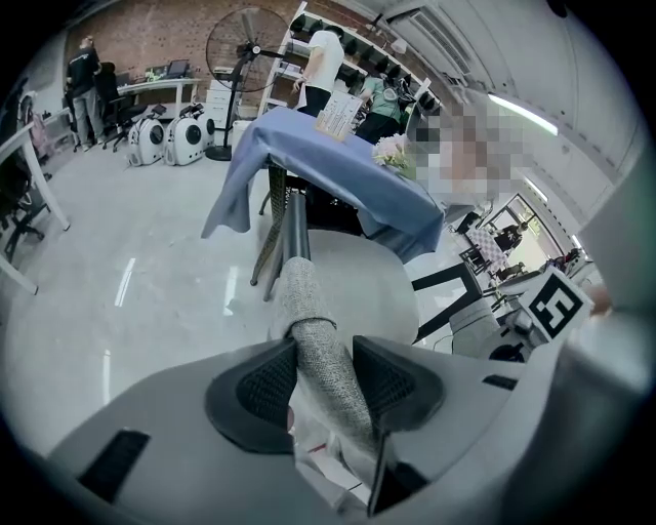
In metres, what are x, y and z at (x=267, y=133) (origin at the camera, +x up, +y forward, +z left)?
(0.222, 0.211, 0.097)

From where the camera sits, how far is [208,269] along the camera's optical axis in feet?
2.141

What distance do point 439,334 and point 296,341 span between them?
1.519 metres

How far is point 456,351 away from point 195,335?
2.856ft

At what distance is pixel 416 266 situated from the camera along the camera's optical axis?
1.540m

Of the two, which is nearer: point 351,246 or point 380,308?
point 380,308

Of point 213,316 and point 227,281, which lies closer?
point 213,316

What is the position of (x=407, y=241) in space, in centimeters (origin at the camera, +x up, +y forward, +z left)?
(7.8, 52.4, -30.8)

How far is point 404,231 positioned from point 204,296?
847 millimetres

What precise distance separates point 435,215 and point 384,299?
322 millimetres

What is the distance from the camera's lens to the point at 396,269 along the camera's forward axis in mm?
488

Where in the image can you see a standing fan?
[247, 45]

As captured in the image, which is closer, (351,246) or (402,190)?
(402,190)

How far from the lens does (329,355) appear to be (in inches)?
3.19

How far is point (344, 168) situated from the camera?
11.24 inches

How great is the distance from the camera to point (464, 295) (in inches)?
12.73

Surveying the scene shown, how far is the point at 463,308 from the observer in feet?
1.039

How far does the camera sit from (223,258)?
71.5 cm
